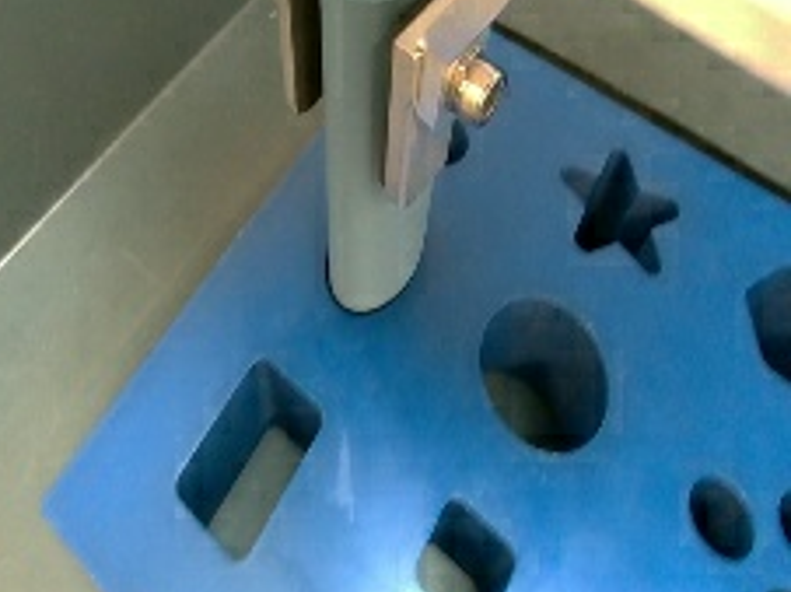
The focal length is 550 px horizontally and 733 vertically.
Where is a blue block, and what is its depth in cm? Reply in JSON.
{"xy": [610, 506], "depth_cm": 16.6}
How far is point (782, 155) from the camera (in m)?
0.273
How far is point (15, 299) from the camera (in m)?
0.254
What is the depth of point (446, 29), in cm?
10.9
